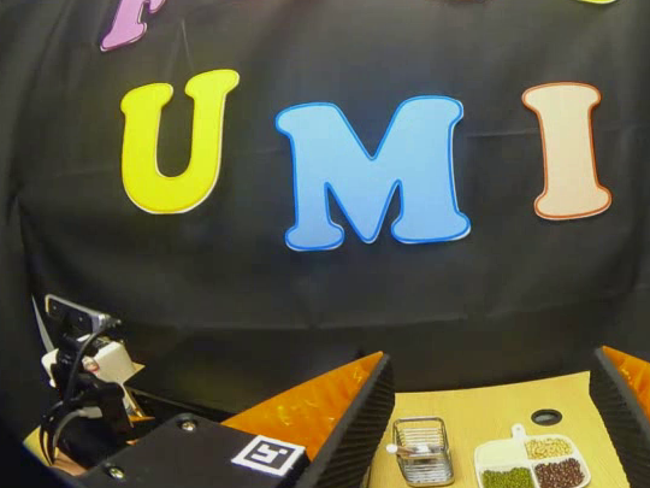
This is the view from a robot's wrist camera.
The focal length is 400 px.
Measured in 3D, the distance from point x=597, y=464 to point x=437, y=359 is 37.1 centimeters.
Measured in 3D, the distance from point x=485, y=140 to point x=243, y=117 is 46.3 centimeters.
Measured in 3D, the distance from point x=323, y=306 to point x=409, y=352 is 18.8 centimeters.
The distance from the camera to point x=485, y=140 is 60.9 centimeters.
